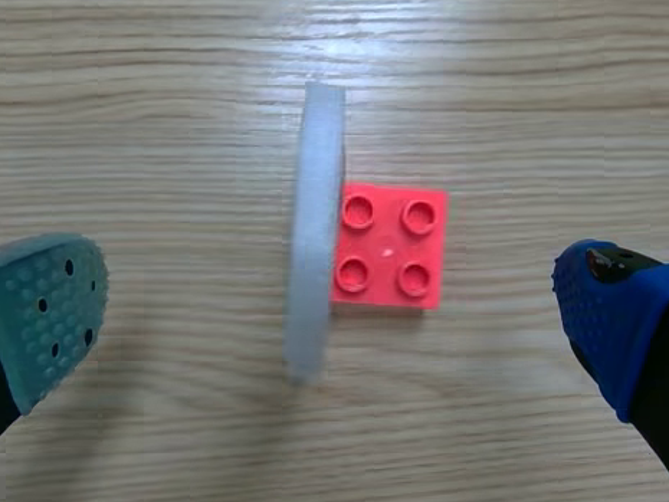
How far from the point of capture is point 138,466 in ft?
0.550

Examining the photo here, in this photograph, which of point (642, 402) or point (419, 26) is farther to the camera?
point (419, 26)

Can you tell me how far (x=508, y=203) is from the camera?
0.177m

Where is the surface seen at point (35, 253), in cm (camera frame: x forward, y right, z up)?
(9.5, -4.9, 0.0)

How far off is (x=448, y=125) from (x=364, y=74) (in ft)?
0.101

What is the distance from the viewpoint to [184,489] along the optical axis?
0.551ft

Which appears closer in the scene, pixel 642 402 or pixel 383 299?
pixel 642 402

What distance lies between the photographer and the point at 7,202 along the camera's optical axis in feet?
0.551

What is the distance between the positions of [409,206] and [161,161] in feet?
0.247

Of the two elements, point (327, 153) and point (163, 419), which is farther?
point (163, 419)

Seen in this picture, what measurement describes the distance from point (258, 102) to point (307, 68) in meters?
0.019

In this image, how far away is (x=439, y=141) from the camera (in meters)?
0.176

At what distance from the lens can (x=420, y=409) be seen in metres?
0.173

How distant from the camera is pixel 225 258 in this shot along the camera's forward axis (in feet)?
0.561

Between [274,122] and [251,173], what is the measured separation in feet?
0.056

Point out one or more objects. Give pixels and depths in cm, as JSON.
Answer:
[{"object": "small red studded brick", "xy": [393, 248], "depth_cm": 15.2}]

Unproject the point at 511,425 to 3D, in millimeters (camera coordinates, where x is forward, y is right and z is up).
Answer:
(174, 56, -55)

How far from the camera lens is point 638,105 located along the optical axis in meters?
0.180
